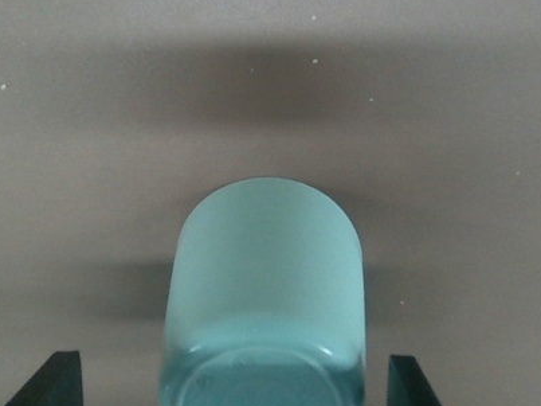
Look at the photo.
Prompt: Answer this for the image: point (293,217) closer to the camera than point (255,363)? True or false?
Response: False.

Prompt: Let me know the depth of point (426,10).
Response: I'd estimate 18cm.

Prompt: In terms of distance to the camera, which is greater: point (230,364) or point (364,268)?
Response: Point (364,268) is farther.

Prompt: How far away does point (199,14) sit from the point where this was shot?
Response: Somewhere near 18cm.

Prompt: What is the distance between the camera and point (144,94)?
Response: I'd estimate 19cm.

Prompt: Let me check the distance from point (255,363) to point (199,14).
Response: Straight line: 12cm.

